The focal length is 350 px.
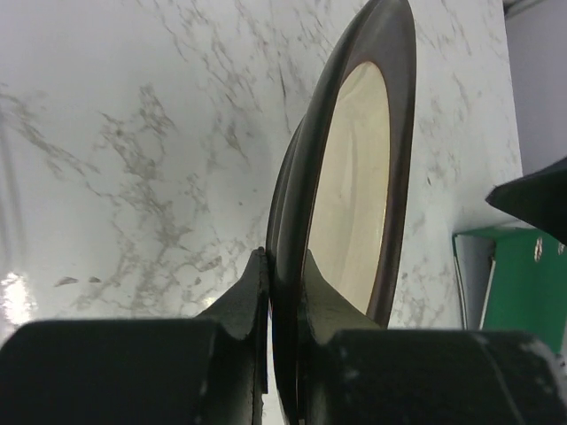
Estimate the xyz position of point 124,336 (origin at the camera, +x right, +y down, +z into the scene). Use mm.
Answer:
(-16, 12, 34)

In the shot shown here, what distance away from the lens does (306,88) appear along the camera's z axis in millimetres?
424

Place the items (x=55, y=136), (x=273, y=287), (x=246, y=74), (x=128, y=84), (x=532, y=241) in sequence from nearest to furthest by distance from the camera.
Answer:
(x=273, y=287) → (x=55, y=136) → (x=128, y=84) → (x=246, y=74) → (x=532, y=241)

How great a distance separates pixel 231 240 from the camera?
369 millimetres

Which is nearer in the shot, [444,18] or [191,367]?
[191,367]

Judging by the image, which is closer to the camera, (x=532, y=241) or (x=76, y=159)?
(x=76, y=159)

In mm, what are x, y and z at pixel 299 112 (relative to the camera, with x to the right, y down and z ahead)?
(14, -121, 418)

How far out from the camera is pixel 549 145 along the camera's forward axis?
67.8cm

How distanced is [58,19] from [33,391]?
371 mm

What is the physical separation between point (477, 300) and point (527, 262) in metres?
0.098

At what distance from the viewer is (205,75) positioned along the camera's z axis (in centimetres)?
36.2

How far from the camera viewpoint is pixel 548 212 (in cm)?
25.9

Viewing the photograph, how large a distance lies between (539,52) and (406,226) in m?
0.496

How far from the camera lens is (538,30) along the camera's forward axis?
670mm

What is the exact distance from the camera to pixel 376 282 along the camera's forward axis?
248mm

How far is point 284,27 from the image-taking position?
0.413 m

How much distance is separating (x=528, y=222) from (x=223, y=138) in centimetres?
28.8
